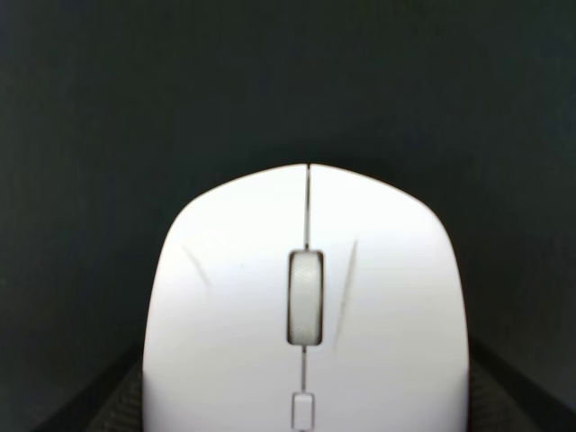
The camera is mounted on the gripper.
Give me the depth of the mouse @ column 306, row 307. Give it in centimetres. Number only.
9.3
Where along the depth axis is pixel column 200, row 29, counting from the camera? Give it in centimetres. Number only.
9.9
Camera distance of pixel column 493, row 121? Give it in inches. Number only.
4.2
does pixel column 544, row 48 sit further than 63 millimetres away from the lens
yes
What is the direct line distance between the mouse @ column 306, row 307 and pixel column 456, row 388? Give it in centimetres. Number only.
2.8
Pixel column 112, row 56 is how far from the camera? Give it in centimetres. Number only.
9.9
